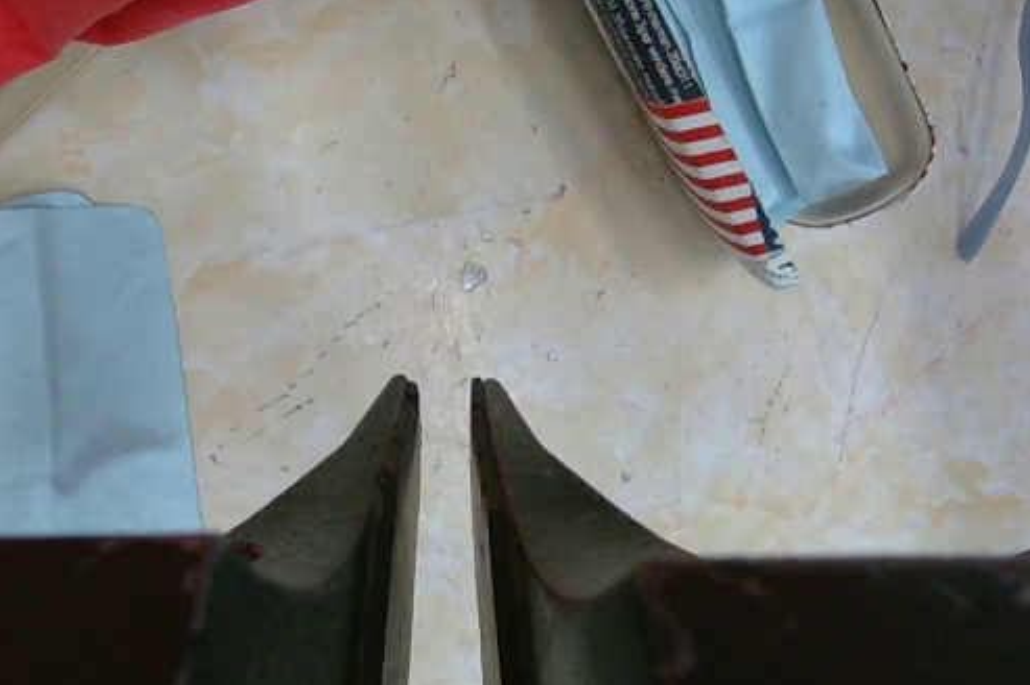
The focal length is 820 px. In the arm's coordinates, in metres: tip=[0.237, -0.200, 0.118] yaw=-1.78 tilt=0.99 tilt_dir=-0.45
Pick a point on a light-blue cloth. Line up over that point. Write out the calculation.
Light-blue cloth: pixel (69, 414)
Going straight down, the gripper lands at: (331, 385)
Gap right in the picture ≈ -0.072 m
Gap up in the picture ≈ -0.007 m
Picture right, in the arm's axes = (cos(yaw), sin(yaw)) = (cos(-1.78), sin(-1.78)) = (-0.208, -0.978)
Picture up, in the arm's axes = (-sin(yaw), cos(yaw)) = (0.978, -0.208)
Move = gap right × picture right + gap up × picture up = -0.072 × (-0.208, -0.978) + (-0.007) × (0.978, -0.208) = (0.008, 0.072) m
Goal = tip + move = (0.237, -0.200) + (0.008, 0.072) = (0.245, -0.128) m
Distance to move = √(0.008² + 0.072²) = 0.072 m
Lined up to begin with (within 0.02 m)? 0.072 ≥ 0.02, so no
